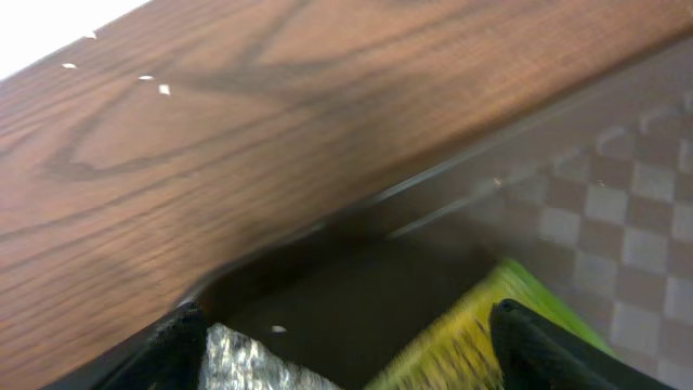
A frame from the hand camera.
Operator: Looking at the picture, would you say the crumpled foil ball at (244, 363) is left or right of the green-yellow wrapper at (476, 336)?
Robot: left
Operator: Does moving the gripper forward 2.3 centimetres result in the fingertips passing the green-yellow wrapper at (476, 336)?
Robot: yes
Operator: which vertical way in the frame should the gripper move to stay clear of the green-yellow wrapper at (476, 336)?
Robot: up
